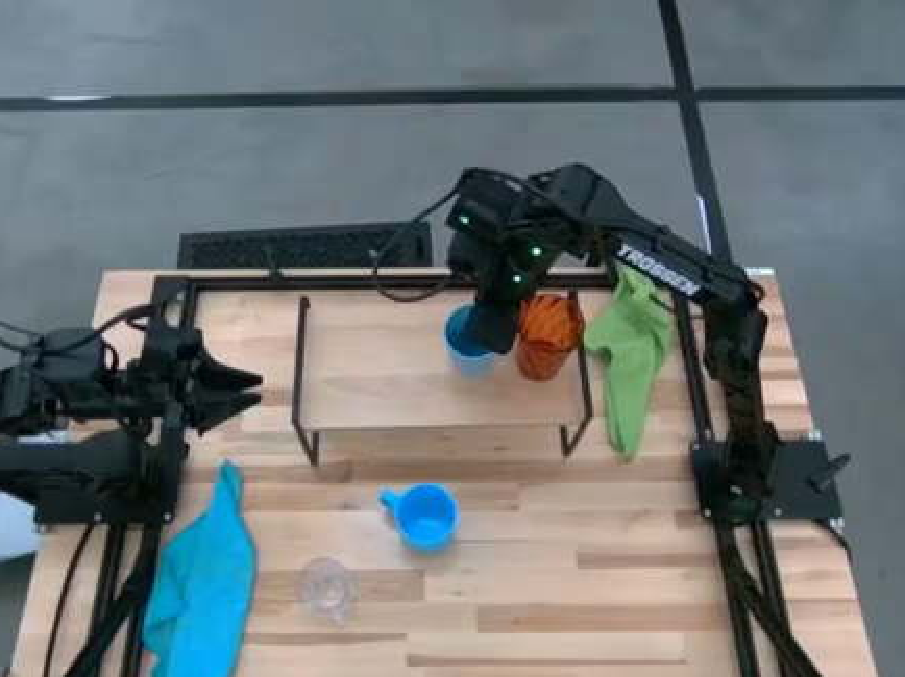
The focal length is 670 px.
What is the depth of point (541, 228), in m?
0.658
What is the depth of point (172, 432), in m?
0.679
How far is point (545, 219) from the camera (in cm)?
64.9
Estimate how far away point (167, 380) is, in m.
0.724
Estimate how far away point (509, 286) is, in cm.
78.4
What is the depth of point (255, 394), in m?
0.755
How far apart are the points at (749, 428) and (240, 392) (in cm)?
63.1
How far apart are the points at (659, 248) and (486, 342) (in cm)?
22.1
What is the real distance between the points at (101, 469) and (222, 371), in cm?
25.9
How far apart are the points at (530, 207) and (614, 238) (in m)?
0.092
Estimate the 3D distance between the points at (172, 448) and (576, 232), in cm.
46.9
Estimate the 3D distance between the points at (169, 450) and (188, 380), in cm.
10.9
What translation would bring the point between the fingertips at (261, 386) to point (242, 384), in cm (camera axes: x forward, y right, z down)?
1.4, -2.6, -0.2
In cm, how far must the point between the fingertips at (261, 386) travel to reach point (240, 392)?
3.2
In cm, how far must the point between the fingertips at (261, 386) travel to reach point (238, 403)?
3.7
